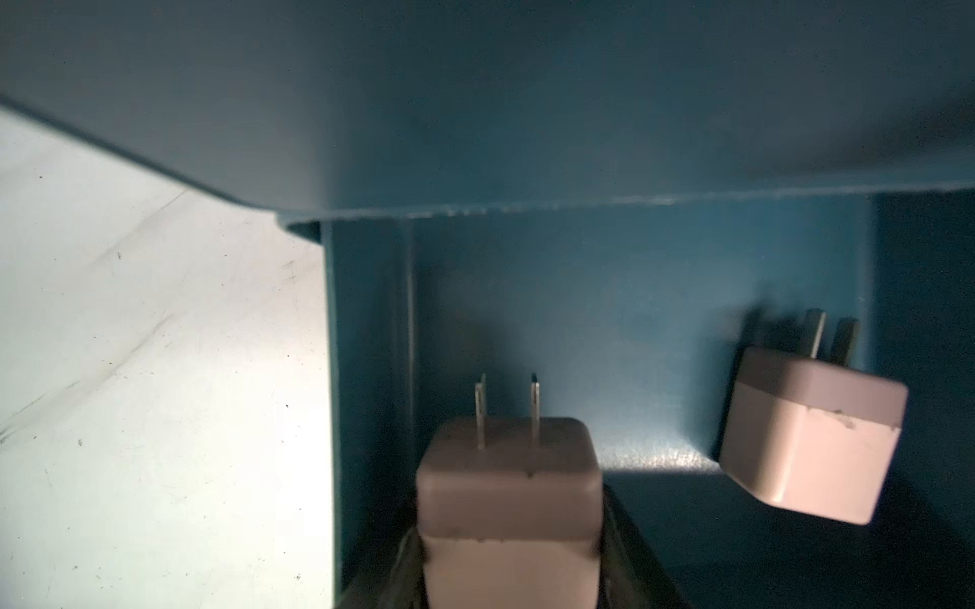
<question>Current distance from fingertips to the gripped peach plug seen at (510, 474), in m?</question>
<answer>0.027</answer>
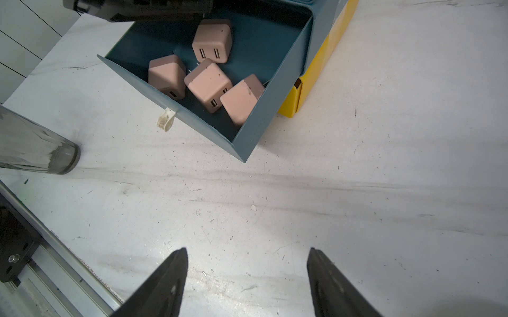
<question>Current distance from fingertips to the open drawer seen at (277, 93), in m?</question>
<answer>0.136</answer>
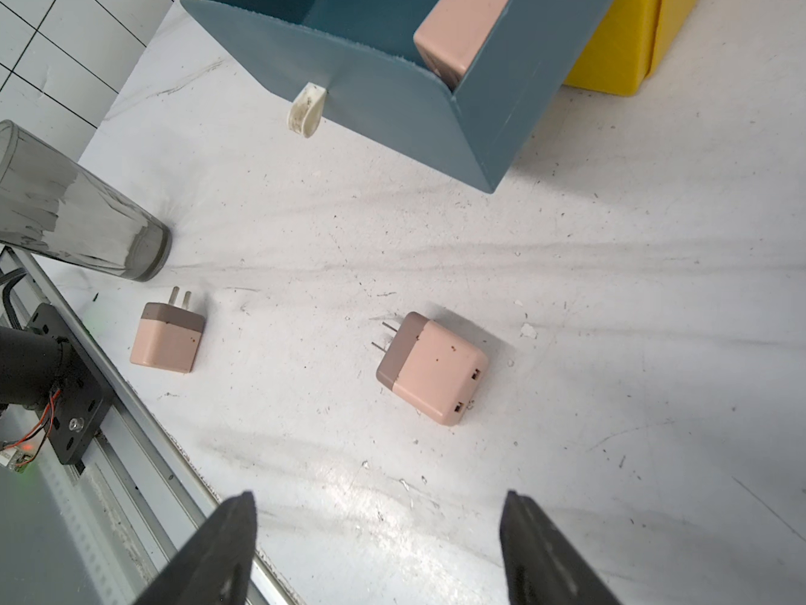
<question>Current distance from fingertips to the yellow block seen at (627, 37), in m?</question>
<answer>0.228</answer>
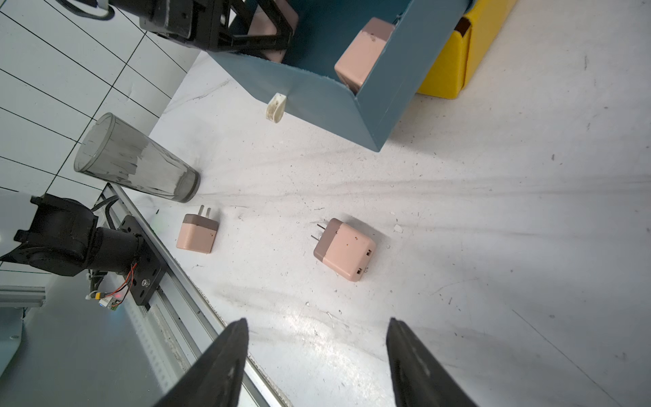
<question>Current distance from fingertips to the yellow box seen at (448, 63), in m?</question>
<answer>0.227</answer>
